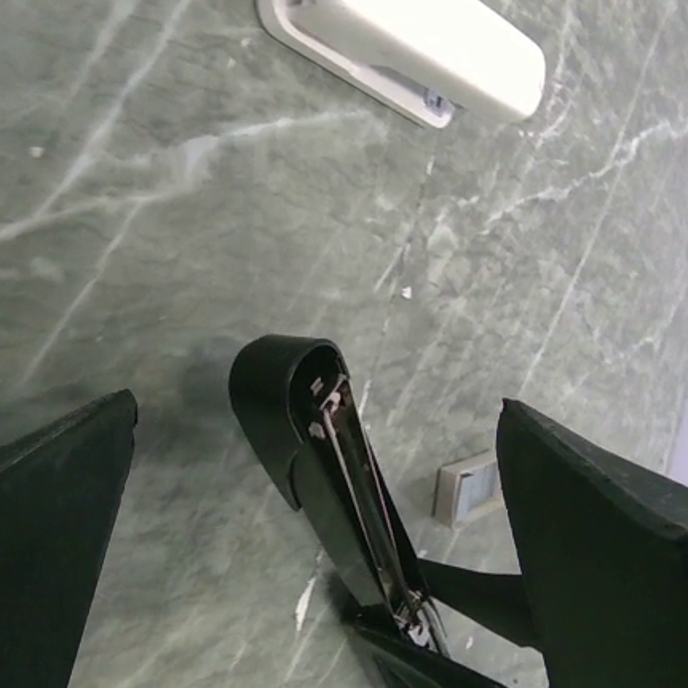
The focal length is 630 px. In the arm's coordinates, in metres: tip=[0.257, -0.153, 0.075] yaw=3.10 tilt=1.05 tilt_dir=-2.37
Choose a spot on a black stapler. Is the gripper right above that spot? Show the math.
Black stapler: pixel (337, 490)
Spot straight below the gripper: (262, 394)
Offset right in the image ≈ 0.024 m
Offset up in the image ≈ -0.035 m
Image right, in the arm's axes = (cos(yaw), sin(yaw)) = (cos(3.10), sin(3.10)) = (-0.999, 0.042)
Image up, in the arm's axes = (-sin(yaw), cos(yaw)) = (-0.042, -0.999)
Move = offset right · image right + offset up · image up = 0.024 · (-0.999, 0.042) + (-0.035) · (-0.042, -0.999) = (-0.023, 0.036) m
Target = tip + move = (0.257, -0.153) + (-0.023, 0.036) = (0.234, -0.117) m
Distance to move = √((-0.023)² + 0.036²) = 0.043 m
Lined up (within 0.02 m)? 0.043 ≥ 0.02, so no
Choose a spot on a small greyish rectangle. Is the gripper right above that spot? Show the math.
Small greyish rectangle: pixel (468, 494)
Spot straight below the gripper: (262, 394)
Offset right in the image ≈ 0.175 m
Offset up in the image ≈ -0.103 m
Image right, in the arm's axes = (cos(yaw), sin(yaw)) = (cos(3.10), sin(3.10)) = (-0.999, 0.042)
Image up, in the arm's axes = (-sin(yaw), cos(yaw)) = (-0.042, -0.999)
Move = offset right · image right + offset up · image up = 0.175 · (-0.999, 0.042) + (-0.103) · (-0.042, -0.999) = (-0.170, 0.110) m
Target = tip + move = (0.257, -0.153) + (-0.170, 0.110) = (0.087, -0.043) m
Distance to move = √((-0.170)² + 0.110²) = 0.202 m
Lined up (within 0.02 m)? 0.202 ≥ 0.02, so no
